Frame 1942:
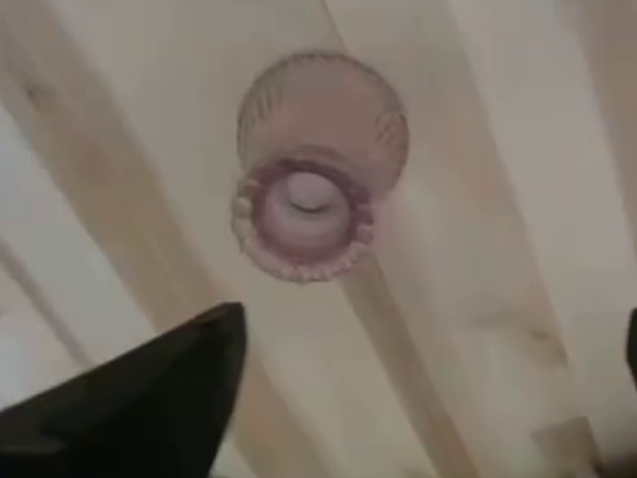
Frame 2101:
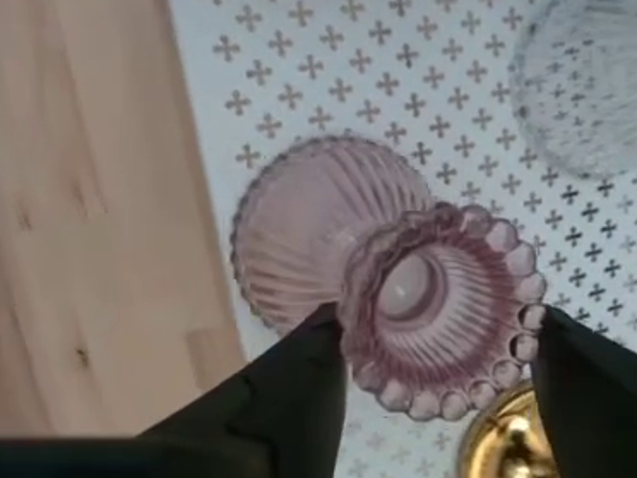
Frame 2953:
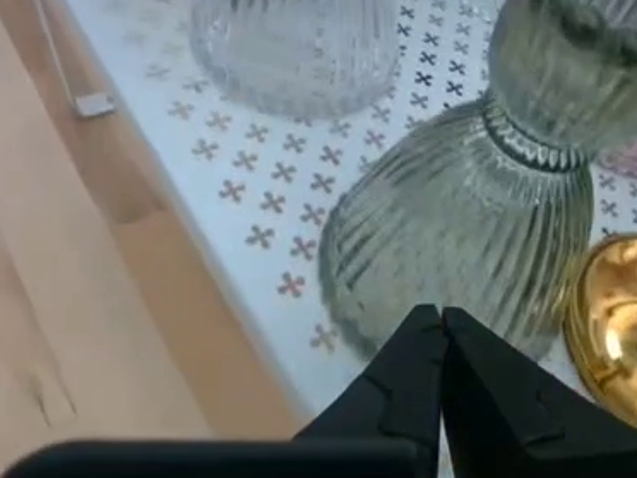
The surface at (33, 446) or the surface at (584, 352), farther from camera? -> The surface at (33, 446)
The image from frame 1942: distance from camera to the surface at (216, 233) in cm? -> 24.7cm
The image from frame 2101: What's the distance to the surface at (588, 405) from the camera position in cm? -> 7.6cm
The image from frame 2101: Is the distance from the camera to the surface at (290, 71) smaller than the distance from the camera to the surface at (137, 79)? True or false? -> True
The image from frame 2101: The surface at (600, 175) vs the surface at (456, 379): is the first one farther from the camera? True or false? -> True
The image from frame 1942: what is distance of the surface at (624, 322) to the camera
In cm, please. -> 24.1cm
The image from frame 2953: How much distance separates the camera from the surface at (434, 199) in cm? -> 12.3cm
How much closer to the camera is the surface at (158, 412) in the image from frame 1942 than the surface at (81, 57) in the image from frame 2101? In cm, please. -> 21.5cm
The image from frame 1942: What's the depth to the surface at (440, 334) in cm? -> 25.3cm
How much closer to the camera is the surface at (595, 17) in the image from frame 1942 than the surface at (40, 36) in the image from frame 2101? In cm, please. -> 9.0cm
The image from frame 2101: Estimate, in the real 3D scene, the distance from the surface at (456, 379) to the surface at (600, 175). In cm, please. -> 14.3cm
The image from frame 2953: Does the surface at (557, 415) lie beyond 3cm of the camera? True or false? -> True
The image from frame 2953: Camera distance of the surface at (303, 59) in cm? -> 18.4cm
